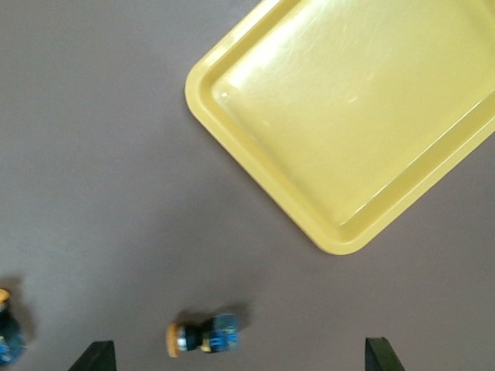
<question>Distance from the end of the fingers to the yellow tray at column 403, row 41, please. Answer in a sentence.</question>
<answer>The distance separating the yellow tray from the fingertips is 40 centimetres.</answer>
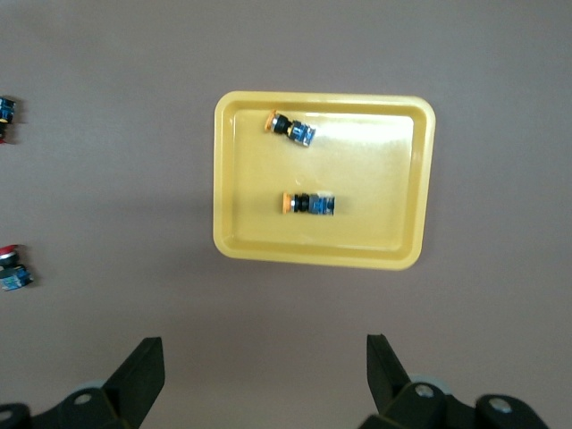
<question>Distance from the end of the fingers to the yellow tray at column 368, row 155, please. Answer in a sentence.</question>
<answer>The distance separating the yellow tray from the fingertips is 44 centimetres.</answer>
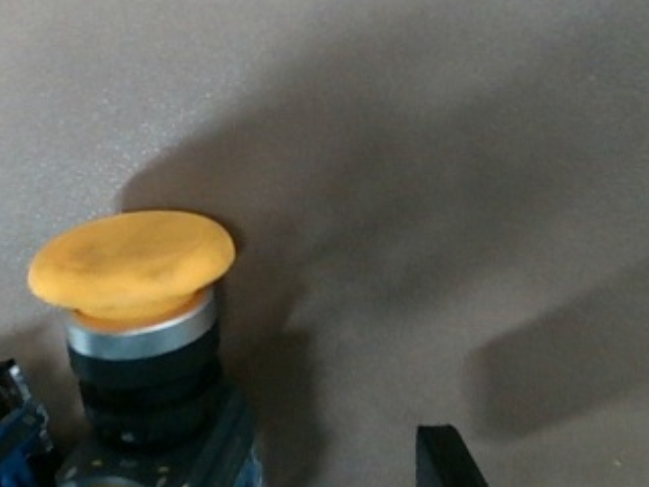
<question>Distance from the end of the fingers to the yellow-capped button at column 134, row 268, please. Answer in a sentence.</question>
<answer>The distance separating the yellow-capped button at column 134, row 268 from the fingertips is 5 centimetres.</answer>
